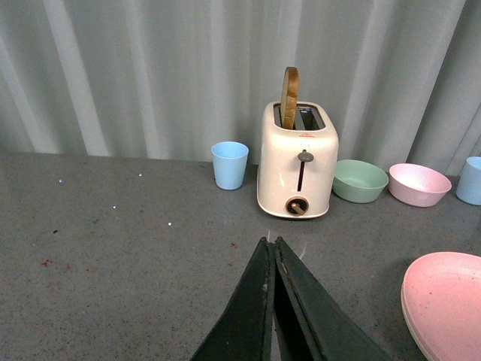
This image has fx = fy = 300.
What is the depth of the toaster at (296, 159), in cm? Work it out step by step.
Actual size ≈ 12.7 cm
Opposite edges: (260, 156), (335, 163)
Apparent size = sqrt((335 - 260)^2 + (163 - 156)^2) = 75 px
Distance from the camera = focal length * actual size / apparent size = 300 * 12.7 / 75 = 50.8 cm
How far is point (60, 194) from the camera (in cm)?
61.4
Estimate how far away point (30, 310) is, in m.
0.39
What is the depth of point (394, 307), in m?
0.41
